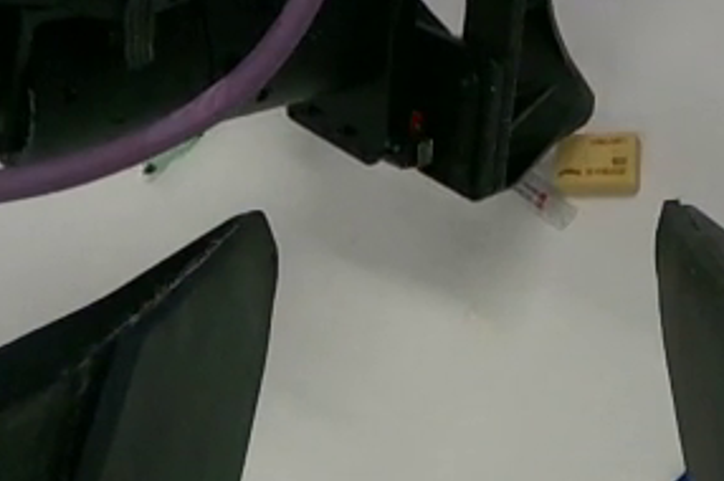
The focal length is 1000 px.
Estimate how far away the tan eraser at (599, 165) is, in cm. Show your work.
Actual size ≈ 3.3 cm
Edge pixels: (555, 165), (639, 165)
Size in pixels = 639 − 555 = 84 px
Depth = focal length × actual size / size in pixels = 1000 × 3.3 / 84 = 39.3 cm
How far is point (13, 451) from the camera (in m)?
0.071
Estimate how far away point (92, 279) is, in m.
0.453
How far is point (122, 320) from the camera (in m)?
0.099
